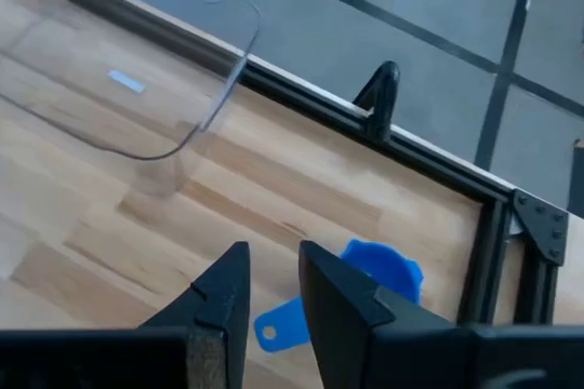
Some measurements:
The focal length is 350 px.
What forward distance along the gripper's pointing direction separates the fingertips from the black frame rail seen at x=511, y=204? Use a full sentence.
The approach-axis offset between the TCP and the black frame rail seen at x=511, y=204 is 0.238m.

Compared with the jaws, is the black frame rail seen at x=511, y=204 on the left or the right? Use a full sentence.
Relative to my fingers, the black frame rail seen at x=511, y=204 is on my right.

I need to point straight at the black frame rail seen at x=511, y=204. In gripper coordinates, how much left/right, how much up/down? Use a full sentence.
Aligning the claw with the black frame rail seen at x=511, y=204 in the gripper frame takes 0.266m to the right and 0.079m down.

